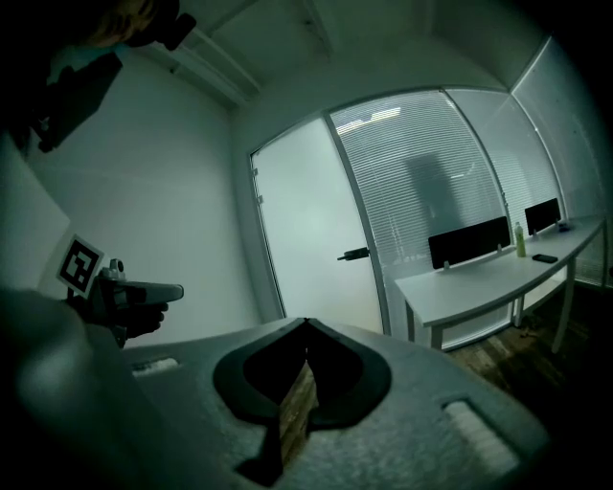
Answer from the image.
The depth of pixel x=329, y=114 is 107.3 cm.
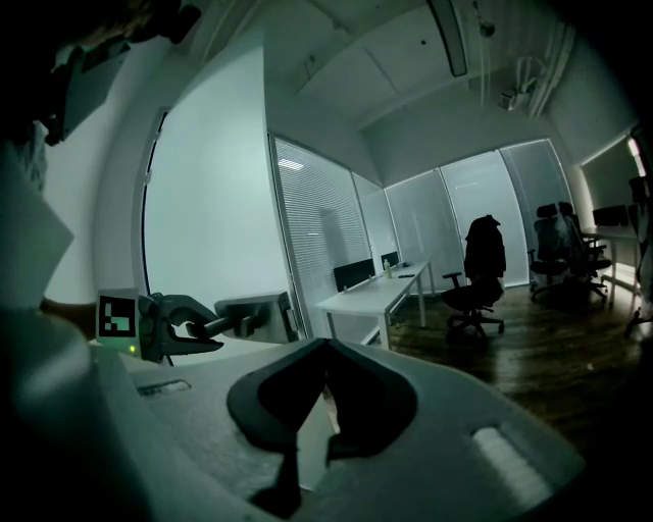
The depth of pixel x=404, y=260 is 283.1 cm.
